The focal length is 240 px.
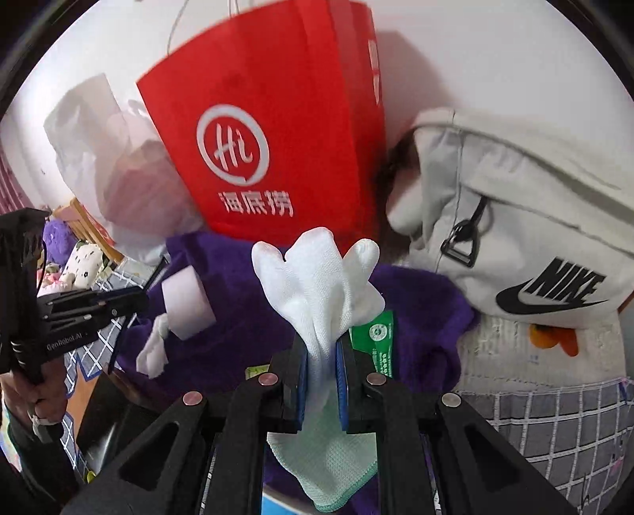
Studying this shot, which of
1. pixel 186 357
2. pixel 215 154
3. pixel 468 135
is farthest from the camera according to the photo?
pixel 186 357

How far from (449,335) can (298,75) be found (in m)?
0.220

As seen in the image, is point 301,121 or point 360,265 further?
point 301,121

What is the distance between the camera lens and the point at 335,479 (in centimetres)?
7.6

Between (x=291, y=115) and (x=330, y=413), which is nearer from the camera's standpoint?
(x=330, y=413)

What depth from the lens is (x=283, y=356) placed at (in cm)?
9.1

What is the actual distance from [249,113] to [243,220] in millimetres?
133

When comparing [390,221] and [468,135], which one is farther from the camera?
[390,221]

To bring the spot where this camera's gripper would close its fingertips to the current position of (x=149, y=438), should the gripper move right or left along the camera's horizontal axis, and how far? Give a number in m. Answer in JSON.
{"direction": "left", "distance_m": 0.046}

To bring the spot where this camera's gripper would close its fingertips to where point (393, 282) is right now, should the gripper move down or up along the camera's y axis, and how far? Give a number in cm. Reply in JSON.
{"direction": "up", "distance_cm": 2.5}

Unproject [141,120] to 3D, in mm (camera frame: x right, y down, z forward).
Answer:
(-290, -241, 255)

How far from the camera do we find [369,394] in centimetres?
6.8

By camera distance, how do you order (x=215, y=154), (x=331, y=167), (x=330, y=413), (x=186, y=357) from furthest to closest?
(x=186, y=357)
(x=215, y=154)
(x=331, y=167)
(x=330, y=413)

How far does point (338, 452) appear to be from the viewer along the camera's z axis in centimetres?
8.2

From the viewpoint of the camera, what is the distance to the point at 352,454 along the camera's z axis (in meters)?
0.083

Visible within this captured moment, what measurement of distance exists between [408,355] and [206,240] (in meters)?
0.281

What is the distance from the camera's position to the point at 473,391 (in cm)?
16.3

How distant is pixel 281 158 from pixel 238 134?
1.79 inches

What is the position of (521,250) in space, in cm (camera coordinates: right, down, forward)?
(15.6, -1.5, 14.4)

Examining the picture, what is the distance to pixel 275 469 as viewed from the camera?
135mm

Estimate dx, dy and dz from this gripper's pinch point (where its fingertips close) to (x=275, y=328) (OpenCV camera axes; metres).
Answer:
(-0.047, 0.022, 0.108)

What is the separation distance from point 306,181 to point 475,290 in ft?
0.581

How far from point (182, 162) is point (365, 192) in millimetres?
208

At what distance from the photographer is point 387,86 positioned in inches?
7.95

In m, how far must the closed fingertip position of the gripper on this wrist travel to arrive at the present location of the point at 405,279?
0.118

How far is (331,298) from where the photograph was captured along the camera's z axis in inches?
4.06

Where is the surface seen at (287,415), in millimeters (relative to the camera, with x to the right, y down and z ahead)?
(-10, 42, 60)
